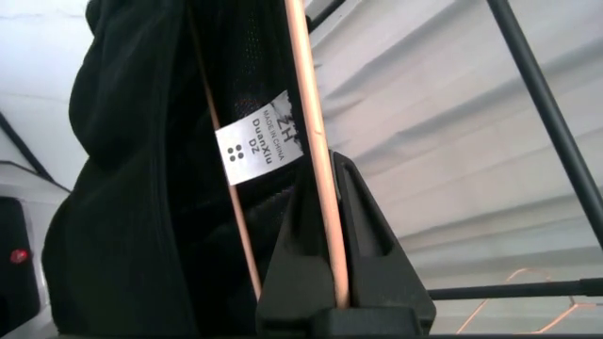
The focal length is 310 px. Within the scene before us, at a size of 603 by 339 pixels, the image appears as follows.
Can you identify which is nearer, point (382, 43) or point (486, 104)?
point (486, 104)

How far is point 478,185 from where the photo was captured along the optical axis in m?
1.22

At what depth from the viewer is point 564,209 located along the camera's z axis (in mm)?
1011

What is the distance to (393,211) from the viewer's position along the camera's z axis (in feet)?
5.07

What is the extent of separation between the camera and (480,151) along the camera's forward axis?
121.5 cm

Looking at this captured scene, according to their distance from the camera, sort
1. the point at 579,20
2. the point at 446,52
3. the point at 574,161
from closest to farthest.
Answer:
the point at 574,161, the point at 579,20, the point at 446,52

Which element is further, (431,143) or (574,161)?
(431,143)

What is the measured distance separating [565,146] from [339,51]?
1.41 m

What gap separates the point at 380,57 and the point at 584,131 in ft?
2.82

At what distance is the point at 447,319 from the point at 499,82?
1.00 metres

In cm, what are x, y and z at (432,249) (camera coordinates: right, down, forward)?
(58.2, 33.8, 132.9)

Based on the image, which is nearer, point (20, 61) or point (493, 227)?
point (20, 61)

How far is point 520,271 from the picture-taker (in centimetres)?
108.7

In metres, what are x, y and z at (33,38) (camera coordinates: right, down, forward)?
(-0.894, -0.450, 1.018)

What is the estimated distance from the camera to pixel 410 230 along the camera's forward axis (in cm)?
145.0

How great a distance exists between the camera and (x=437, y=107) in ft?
4.35

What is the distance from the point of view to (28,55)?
99.2 centimetres

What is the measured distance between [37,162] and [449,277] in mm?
1565

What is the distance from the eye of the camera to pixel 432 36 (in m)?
1.32

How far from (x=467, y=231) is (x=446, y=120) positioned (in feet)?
1.55

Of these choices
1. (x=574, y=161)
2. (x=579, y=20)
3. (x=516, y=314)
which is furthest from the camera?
(x=516, y=314)

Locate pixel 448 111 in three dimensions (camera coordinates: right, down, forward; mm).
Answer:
(633, -255, 1296)

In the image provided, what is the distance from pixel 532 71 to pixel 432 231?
915 millimetres
